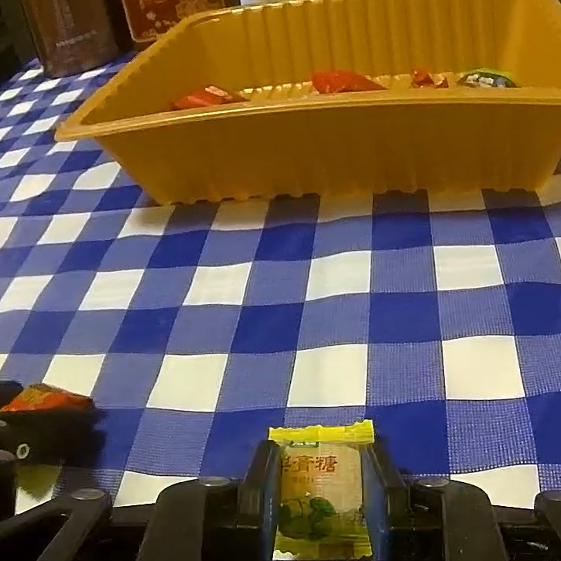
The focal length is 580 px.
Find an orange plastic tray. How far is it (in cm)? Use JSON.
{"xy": [293, 140], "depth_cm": 26.3}
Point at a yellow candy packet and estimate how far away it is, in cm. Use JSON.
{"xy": [319, 521], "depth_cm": 12.7}
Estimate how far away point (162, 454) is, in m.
0.196
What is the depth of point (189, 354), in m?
0.230
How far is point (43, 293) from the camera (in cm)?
27.3
